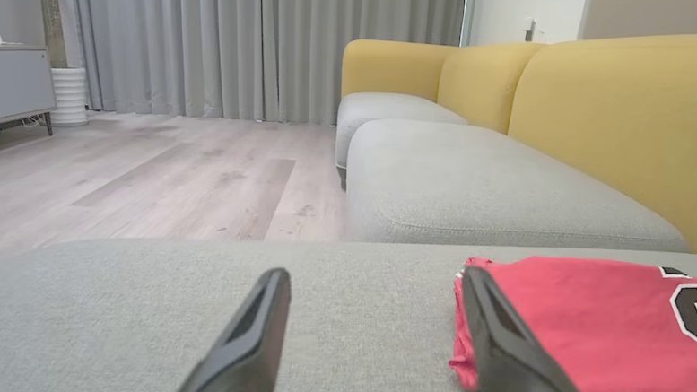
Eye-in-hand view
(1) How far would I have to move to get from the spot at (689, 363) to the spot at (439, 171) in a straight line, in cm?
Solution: ~62.5 cm
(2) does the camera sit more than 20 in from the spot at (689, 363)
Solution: no
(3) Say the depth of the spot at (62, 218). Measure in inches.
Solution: ~57.5 in
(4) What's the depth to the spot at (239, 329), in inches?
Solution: ~3.3 in
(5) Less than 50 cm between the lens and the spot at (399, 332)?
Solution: yes
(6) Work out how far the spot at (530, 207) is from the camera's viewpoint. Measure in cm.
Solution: ~70.4 cm
